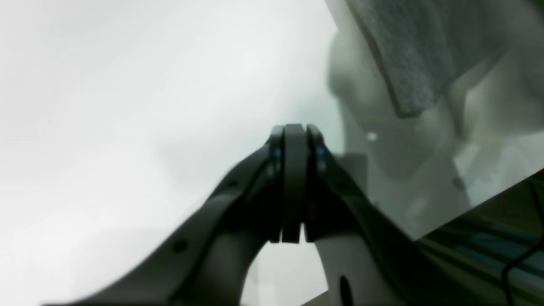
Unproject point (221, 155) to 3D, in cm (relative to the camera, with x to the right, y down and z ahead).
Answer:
(-2.8, 0.2, 15.5)

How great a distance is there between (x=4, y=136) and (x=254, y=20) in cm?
13.4

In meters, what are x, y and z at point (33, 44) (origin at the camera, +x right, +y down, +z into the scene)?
(-0.110, -0.051, 0.135)

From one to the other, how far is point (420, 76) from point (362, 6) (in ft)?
0.182

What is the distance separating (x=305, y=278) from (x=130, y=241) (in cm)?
10.4

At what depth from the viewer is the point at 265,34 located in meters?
0.151

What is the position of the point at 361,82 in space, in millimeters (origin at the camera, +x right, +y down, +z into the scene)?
(55, -44, 163)

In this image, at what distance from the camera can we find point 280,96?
0.156 metres

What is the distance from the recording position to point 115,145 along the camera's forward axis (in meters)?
0.145

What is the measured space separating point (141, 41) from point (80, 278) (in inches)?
5.04

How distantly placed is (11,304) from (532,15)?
353 millimetres

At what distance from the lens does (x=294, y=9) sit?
15.2 cm

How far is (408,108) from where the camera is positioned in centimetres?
16.6

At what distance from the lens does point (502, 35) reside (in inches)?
6.67

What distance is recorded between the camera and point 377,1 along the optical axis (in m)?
0.153

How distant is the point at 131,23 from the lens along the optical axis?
141 mm

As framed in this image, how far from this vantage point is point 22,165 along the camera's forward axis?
0.141m

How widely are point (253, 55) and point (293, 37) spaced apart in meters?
0.025
